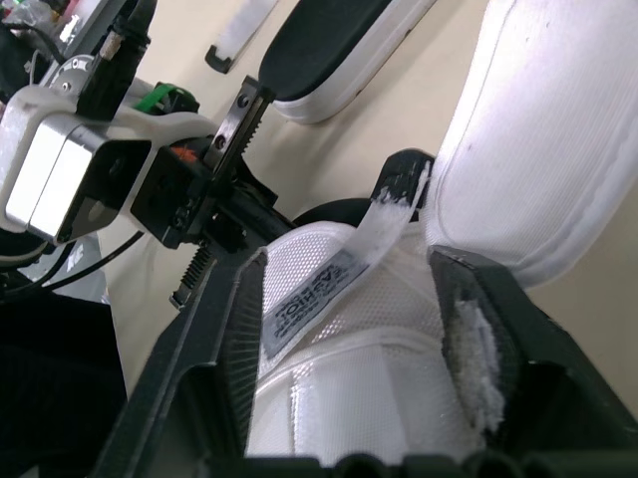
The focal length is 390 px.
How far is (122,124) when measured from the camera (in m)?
0.14

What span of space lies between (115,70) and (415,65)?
0.15m

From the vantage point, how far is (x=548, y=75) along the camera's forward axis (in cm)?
9.1

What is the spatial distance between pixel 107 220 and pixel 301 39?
0.518 ft

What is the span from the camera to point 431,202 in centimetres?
10.9

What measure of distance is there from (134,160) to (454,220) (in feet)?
0.39

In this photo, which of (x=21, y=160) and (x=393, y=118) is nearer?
(x=21, y=160)

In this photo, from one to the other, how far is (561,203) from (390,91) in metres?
0.15

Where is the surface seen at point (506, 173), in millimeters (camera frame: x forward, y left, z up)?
(93, -46, 17)

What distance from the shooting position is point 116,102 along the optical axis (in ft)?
0.44

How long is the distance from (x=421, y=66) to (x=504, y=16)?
103 millimetres

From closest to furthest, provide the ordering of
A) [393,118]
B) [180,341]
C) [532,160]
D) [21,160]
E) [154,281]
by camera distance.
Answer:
[180,341] < [532,160] < [21,160] < [393,118] < [154,281]

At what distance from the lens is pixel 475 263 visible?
0.08 metres

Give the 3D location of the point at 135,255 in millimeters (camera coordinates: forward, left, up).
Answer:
(316, 149, -9)

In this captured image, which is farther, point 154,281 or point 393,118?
point 154,281

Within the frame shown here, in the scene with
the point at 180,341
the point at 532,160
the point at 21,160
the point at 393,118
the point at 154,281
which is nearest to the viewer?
the point at 180,341

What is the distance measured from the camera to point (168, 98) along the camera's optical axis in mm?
181

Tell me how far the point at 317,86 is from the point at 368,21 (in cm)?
4.2

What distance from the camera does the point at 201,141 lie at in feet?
0.57

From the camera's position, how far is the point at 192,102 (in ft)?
0.63

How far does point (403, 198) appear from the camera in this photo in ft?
0.38

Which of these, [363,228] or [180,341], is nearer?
[180,341]

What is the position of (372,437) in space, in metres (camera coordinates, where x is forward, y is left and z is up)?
(0.089, -0.013, -0.045)
